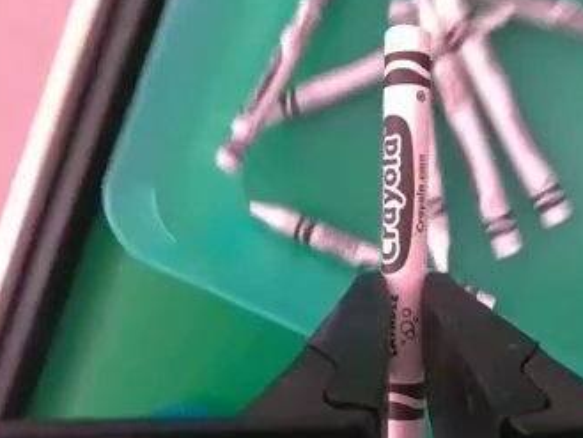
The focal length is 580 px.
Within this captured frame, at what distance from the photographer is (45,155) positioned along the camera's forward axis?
23.1 cm

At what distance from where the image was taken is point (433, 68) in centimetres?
18.4

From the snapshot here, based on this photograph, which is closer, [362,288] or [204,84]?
[362,288]

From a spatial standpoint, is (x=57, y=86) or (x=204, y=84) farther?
(x=57, y=86)

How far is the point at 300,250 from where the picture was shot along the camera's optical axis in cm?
21.4

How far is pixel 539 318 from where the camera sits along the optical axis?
19.0cm

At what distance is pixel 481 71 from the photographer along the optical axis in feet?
0.58

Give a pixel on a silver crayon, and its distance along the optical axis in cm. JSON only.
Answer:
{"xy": [399, 195], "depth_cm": 9.7}

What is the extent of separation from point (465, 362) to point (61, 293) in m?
0.21

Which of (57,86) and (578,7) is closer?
(578,7)

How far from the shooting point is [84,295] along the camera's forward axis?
9.71 inches

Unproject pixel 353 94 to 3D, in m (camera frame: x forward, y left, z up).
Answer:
(0.203, -0.023, 0.044)

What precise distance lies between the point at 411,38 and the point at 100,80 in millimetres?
160

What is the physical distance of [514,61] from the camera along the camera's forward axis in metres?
0.19

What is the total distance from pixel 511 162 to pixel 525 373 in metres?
0.14

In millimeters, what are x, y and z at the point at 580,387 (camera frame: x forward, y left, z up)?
(62, -33, -19)

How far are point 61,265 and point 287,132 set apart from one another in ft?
0.35

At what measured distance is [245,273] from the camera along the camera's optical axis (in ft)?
0.71
